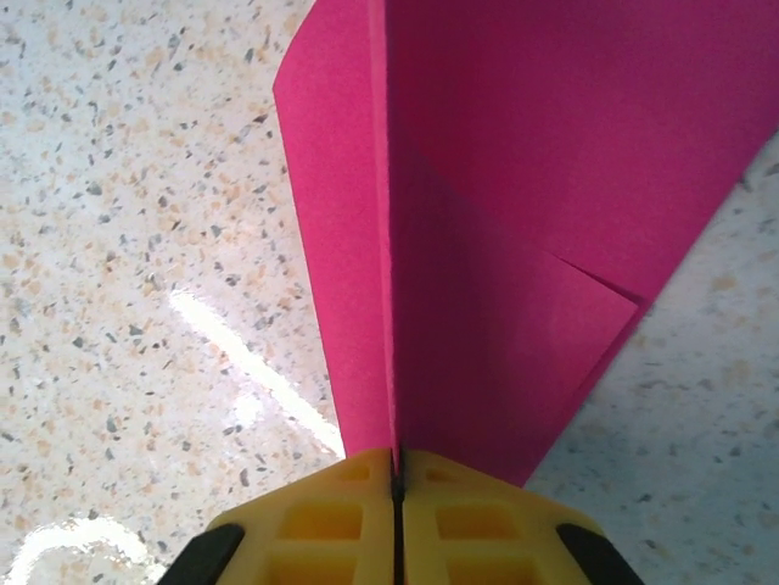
> Determine how far the end effector tips are from the paper @ x=523, y=183. I need it in m.
0.063
